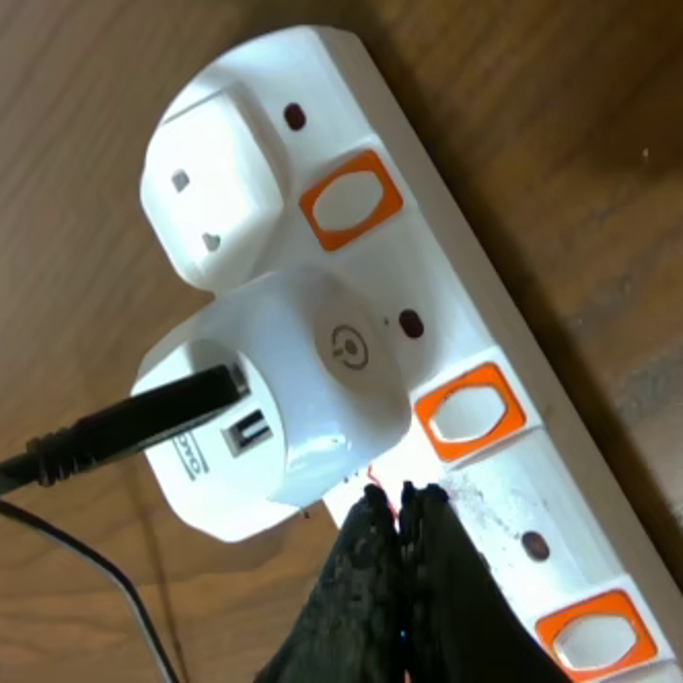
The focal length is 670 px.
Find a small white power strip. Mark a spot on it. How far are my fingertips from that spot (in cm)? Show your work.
Where the fingertips would meet: at (377, 554), depth: about 9.5 cm
Small white power strip: at (295, 192), depth: about 15.5 cm
Forward = object depth - fingertip depth = 15.5 - 9.5 = 6.0 cm
Right of the fingertips: about -1.9 cm
Down from the fingertips: about -6.2 cm
Straight-line distance = sqrt(forward^2 + right^2 + down^2) = sqrt(6.0^2 + (-1.9)^2 + (-6.2)^2) = 8.8 cm
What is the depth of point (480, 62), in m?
0.151
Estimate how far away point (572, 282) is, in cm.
15.0
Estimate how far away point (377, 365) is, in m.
0.134
